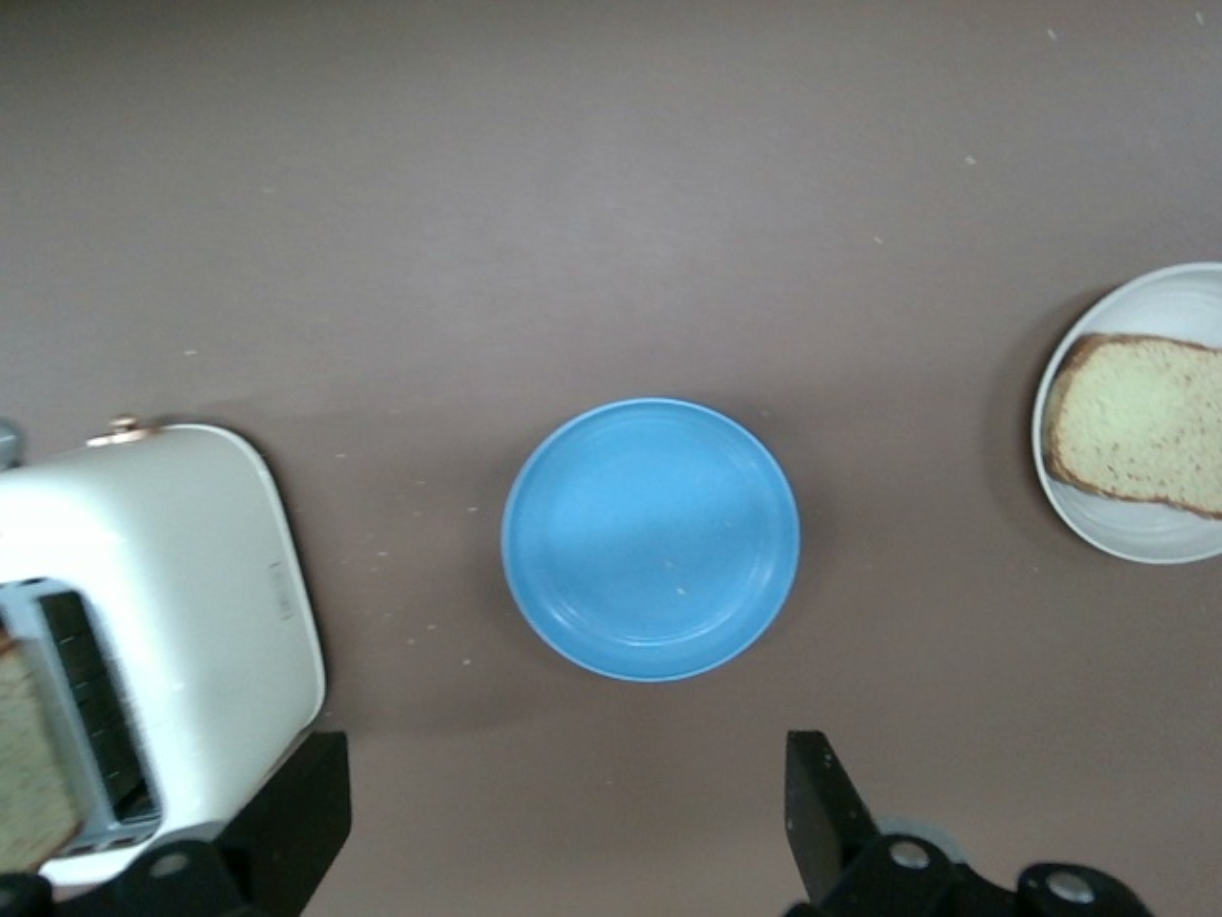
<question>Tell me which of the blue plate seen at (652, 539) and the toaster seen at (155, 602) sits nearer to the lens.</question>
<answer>In the depth comparison of the blue plate seen at (652, 539) and the toaster seen at (155, 602), the closer one is the toaster.</answer>
